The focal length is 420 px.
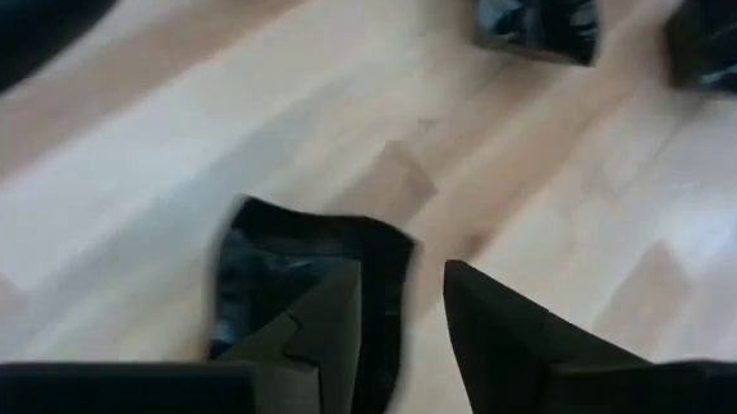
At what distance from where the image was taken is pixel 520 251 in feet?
0.836

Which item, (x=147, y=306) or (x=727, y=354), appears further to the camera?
(x=727, y=354)

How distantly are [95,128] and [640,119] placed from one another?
348 millimetres

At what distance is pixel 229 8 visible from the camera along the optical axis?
0.219m

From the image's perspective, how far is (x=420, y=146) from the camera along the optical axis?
0.798ft

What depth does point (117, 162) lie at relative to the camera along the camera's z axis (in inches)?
7.55

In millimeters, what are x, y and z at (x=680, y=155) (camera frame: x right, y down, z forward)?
(236, -39, 312)

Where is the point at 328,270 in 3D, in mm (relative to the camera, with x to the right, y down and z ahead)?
(-17, 27, 178)

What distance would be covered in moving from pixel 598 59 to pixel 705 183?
5.11 inches

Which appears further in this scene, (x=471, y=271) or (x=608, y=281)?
(x=608, y=281)

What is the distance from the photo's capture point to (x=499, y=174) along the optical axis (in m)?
0.258

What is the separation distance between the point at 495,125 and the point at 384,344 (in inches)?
6.27

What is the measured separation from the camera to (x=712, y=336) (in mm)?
296

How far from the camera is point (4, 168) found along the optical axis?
177 millimetres

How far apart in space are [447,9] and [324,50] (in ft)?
0.292

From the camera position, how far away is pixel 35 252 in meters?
0.177
